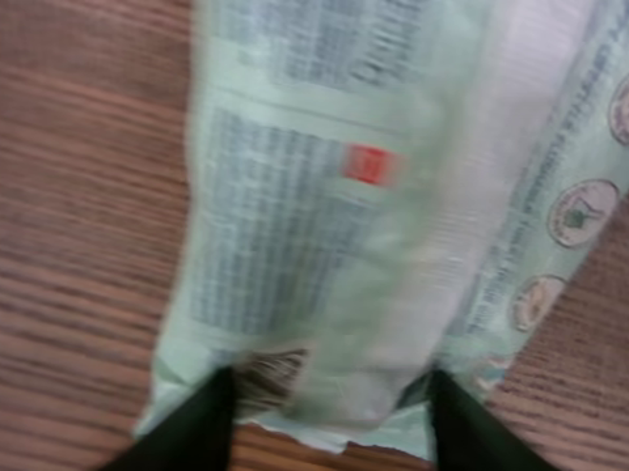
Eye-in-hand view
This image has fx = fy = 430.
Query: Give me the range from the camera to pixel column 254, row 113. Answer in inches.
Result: It's 2.8 in away.
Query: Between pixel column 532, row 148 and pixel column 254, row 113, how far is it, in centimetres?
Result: Around 4.9 cm, point to point.
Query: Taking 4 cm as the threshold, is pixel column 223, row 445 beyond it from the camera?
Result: yes
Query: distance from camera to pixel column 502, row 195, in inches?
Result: I'd say 3.0 in.
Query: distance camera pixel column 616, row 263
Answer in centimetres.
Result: Its depth is about 9.6 cm.
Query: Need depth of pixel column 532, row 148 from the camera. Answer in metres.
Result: It's roughly 0.074 m from the lens.
